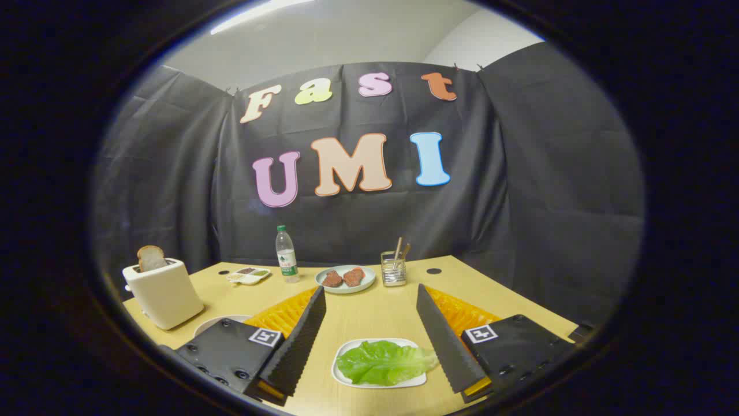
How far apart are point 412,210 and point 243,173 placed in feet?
3.333

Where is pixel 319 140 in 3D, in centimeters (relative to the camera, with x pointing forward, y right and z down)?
(90.5, -29.3, -45.9)

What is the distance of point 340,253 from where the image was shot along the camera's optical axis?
94.8cm

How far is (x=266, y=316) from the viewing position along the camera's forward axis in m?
0.087

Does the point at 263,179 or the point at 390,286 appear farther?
the point at 263,179

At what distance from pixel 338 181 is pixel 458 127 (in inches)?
29.21

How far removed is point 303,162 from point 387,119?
0.518 m

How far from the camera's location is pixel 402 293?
53.9 cm

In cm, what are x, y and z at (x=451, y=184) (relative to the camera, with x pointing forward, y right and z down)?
(88.5, 38.7, -18.0)

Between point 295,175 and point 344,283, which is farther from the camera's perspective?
point 295,175

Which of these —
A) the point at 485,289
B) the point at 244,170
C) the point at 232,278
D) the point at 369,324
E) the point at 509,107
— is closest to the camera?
the point at 369,324

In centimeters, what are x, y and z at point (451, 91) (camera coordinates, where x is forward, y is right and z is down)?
(86.4, 48.0, -89.4)

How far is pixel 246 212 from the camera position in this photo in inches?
36.35

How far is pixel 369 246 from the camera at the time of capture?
3.089 feet

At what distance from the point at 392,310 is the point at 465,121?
3.601 feet

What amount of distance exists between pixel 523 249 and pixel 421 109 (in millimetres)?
1025

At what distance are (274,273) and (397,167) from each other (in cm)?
82.3

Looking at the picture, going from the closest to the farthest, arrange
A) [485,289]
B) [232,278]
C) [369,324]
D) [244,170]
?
[369,324] → [485,289] → [232,278] → [244,170]

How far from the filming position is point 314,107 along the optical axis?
2.942 feet

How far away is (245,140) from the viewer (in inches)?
36.15

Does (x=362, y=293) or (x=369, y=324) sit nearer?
(x=369, y=324)

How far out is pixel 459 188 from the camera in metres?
0.865

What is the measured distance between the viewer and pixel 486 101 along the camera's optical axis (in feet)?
2.573
